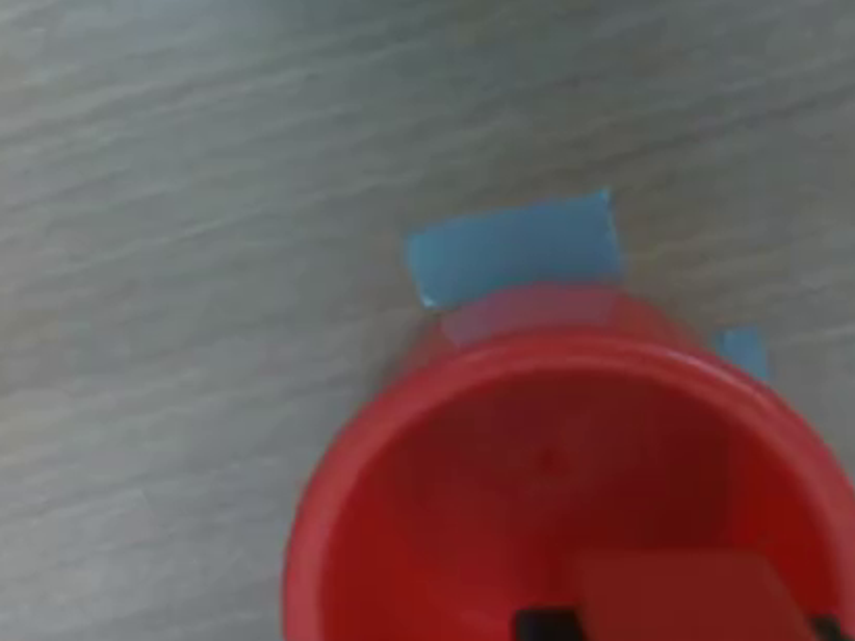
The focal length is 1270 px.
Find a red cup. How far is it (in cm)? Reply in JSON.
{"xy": [556, 425], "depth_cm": 27.1}
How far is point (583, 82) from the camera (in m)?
0.262
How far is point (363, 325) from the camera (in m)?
0.275
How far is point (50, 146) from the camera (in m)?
0.271
